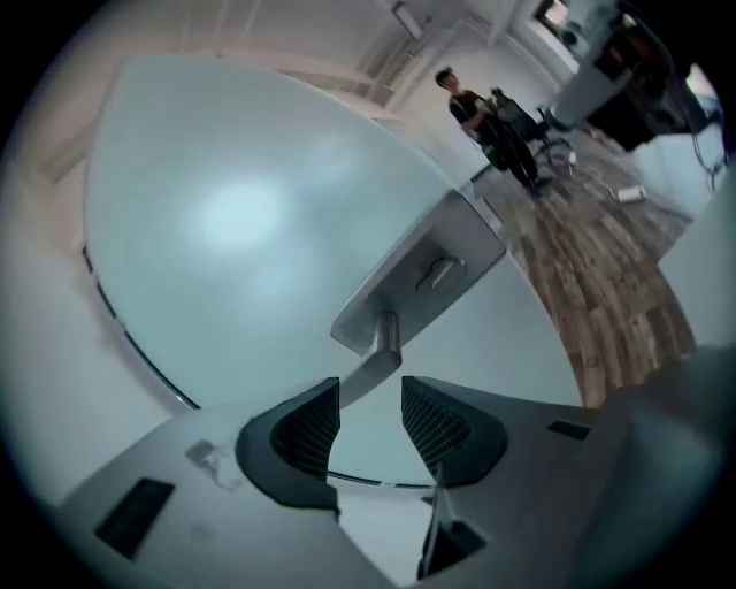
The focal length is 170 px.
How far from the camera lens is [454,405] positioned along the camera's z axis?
5.9cm

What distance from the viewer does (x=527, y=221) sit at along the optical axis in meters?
1.31

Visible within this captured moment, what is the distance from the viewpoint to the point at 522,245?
1224 mm

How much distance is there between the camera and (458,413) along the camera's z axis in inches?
2.10

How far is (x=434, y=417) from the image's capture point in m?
0.07

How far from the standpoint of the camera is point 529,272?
40.72 inches

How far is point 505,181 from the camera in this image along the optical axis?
2.16 metres

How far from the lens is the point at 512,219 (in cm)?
154.2
